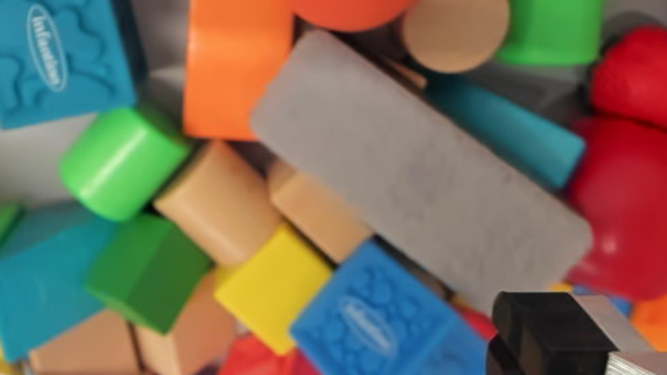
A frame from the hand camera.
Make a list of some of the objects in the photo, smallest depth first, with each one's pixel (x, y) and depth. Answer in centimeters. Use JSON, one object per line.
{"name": "gray rectangular block", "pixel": [439, 195], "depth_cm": 25.7}
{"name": "green cylinder block", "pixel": [119, 163], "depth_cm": 28.3}
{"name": "orange rectangular block", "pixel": [328, 221], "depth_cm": 29.2}
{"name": "yellow cube", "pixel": [267, 293], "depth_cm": 30.1}

